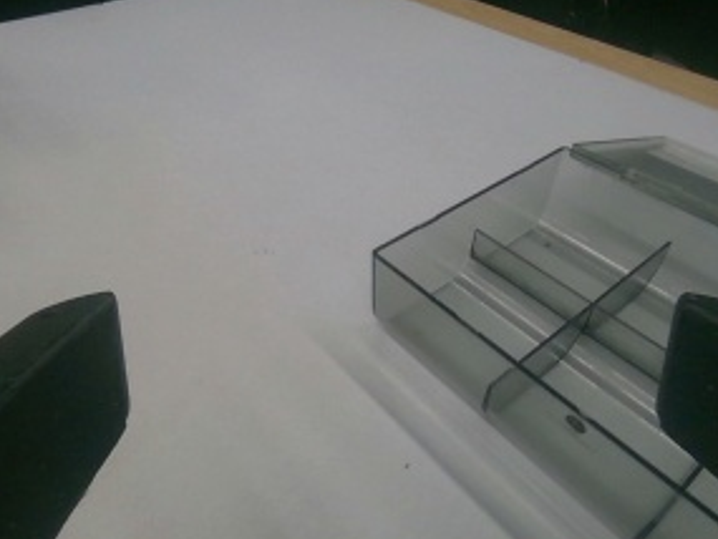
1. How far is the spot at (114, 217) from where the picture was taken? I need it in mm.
291 mm.
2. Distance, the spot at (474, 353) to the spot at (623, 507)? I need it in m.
0.061 m.
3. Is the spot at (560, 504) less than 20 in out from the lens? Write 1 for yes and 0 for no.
1
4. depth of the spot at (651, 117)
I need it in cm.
37.1 cm.
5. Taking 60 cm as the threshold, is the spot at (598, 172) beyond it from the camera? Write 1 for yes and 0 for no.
0
